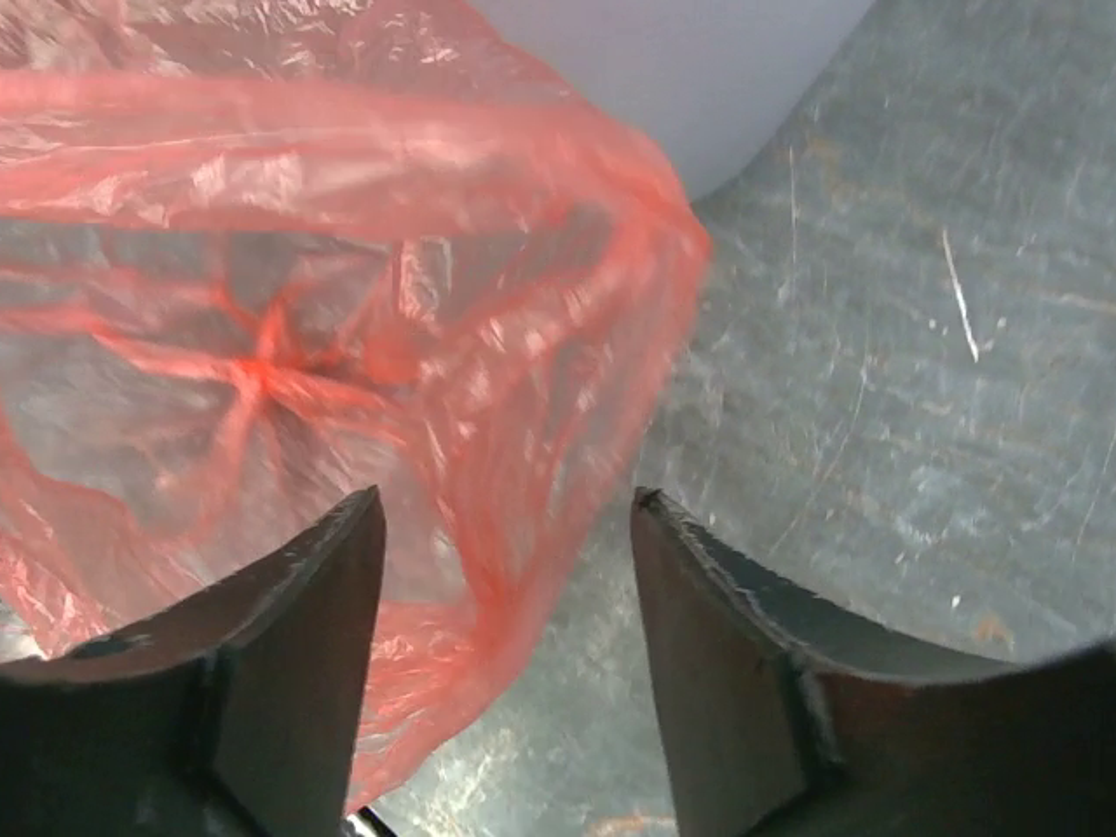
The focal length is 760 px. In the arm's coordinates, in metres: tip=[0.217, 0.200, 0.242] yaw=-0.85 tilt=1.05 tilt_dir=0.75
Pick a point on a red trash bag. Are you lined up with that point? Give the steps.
Red trash bag: pixel (58, 414)
Going straight down, the gripper lands at: (534, 529)
Gap right in the image ≈ -0.161 m
Gap up in the image ≈ 0.036 m
Image right, in the arm's axes = (cos(yaw), sin(yaw)) = (cos(-0.85), sin(-0.85)) = (0.660, -0.751)
Image up, in the arm's axes = (-sin(yaw), cos(yaw)) = (0.751, 0.660)
Move = gap right × image right + gap up × image up = -0.161 × (0.660, -0.751) + 0.036 × (0.751, 0.660) = (-0.079, 0.145) m
New position = tip + move = (0.217, 0.200) + (-0.079, 0.145) = (0.138, 0.345) m
Distance to move = √((-0.079)² + 0.145²) = 0.165 m
Lined up (within 0.02 m)? 0.165 ≥ 0.02, so no
